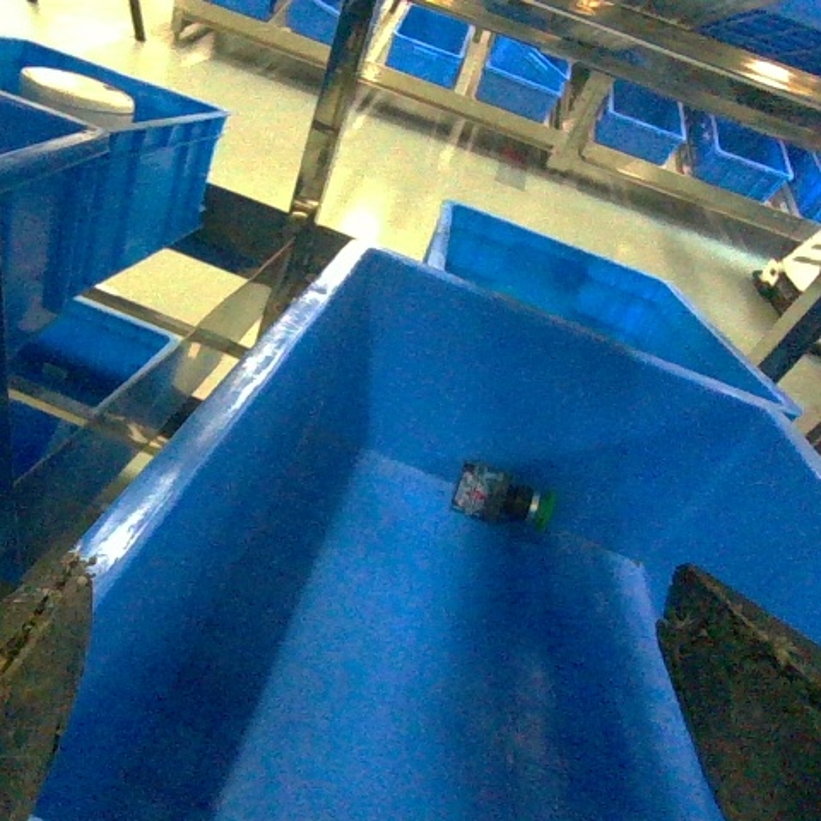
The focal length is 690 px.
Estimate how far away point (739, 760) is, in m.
0.081
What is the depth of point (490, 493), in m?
0.566
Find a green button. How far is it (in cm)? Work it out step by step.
Location: (505, 493)
Endpoints: (457, 484), (550, 515)
Span in the image = √((550 − 457)² + (515 − 484)²) = 98 px
Actual span ≈ 8.0 cm
Depth = focal length × actual span ÷ span in the image = 690 × 8.0 ÷ 98 = 56.3 cm
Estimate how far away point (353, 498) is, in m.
0.541
